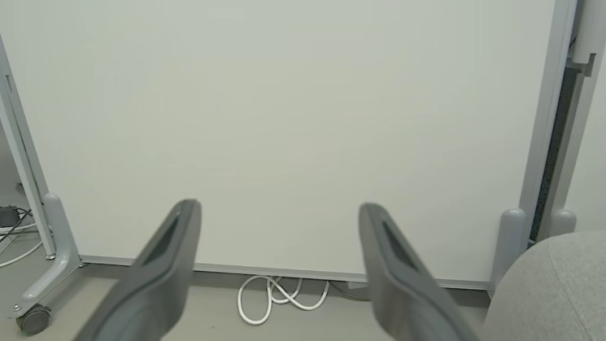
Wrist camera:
Tell me how far into the scene the spot at column 300, row 75 sits, measured from the camera. Round it.
About 0.69 meters
In this picture, how far from the camera is the spot at column 122, row 159? Round it.
About 0.81 meters
Is the separation between the spot at column 539, row 70 and the camera under 1.4 meters?
Yes
Distance of the spot at column 82, row 22 from the lens? Round it.
About 0.72 meters
What's the distance to the spot at column 354, row 176 from the camera position? Round it.
About 0.75 meters
Answer this for the image: the spot at column 207, row 130 closer to the camera than the spot at column 303, row 279?
Yes
